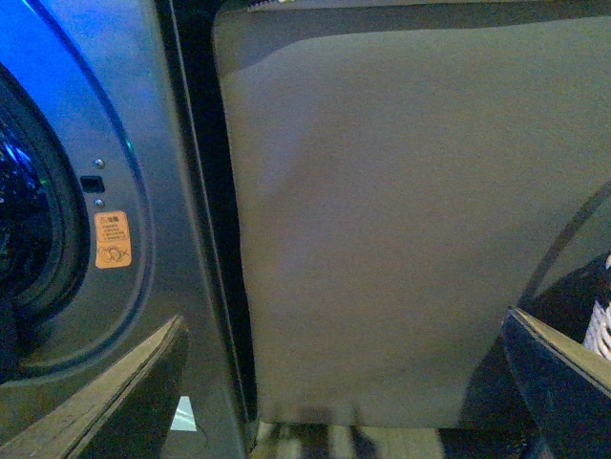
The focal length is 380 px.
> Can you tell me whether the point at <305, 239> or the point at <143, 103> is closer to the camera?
point at <143, 103>
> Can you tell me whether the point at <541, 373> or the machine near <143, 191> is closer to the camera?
point at <541, 373>
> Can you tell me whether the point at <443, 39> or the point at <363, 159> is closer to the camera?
point at <443, 39>
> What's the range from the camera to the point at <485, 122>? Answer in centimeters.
29.5
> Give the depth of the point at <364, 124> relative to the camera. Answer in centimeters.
30.0
